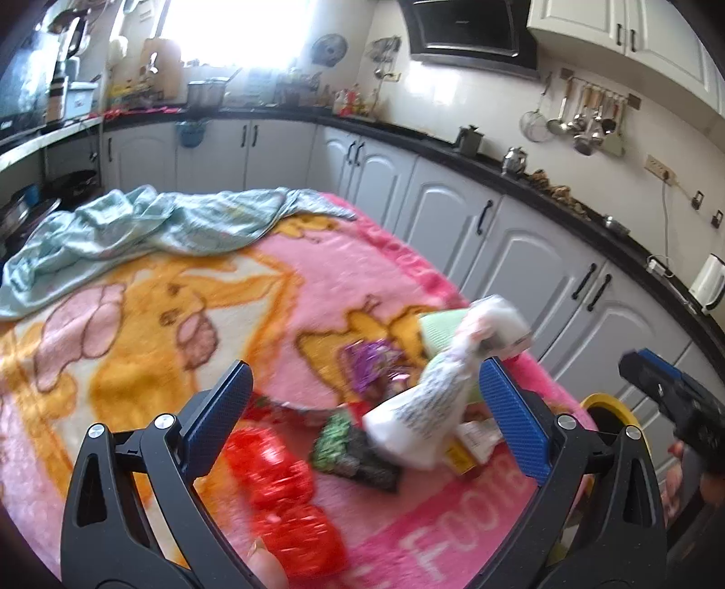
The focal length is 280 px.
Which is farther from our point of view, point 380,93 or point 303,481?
point 380,93

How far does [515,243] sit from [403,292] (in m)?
0.59

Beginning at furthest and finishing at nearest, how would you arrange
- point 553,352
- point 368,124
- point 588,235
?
point 368,124 → point 553,352 → point 588,235

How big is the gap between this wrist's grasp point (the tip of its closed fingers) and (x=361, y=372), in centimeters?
14.2

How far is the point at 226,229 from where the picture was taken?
1.324ft

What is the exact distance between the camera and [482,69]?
43.92 inches

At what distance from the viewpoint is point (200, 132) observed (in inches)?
42.32

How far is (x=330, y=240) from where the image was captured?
1.636 feet

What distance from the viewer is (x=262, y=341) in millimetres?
279

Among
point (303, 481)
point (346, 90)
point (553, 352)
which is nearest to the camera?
point (303, 481)

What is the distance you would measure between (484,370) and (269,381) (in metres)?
0.20

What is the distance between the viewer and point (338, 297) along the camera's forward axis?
14.66 inches

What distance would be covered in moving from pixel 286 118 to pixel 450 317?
1.56 metres

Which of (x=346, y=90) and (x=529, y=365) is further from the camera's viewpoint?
(x=346, y=90)

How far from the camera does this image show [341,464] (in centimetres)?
18.2

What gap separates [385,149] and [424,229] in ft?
1.37

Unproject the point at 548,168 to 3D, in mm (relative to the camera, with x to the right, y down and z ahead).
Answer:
(906, -583, 1049)

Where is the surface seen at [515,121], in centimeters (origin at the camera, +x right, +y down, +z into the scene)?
(79.3, -86.8, 109.9)

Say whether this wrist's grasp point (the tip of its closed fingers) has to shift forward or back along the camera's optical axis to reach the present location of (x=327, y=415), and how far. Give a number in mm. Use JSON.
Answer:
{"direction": "forward", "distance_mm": 84}

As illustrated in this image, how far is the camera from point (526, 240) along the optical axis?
762mm

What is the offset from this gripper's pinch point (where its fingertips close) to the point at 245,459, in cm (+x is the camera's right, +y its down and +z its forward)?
(-7.4, 7.4, 1.1)

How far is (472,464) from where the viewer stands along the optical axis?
0.19 m

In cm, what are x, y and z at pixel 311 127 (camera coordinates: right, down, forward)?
(-31.3, -97.9, 148.6)

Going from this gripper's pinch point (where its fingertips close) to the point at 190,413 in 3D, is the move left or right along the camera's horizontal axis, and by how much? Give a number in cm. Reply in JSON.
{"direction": "left", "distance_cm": 5.4}

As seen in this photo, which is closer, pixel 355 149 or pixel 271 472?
pixel 271 472

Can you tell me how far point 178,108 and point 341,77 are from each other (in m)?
1.33

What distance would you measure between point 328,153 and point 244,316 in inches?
56.09
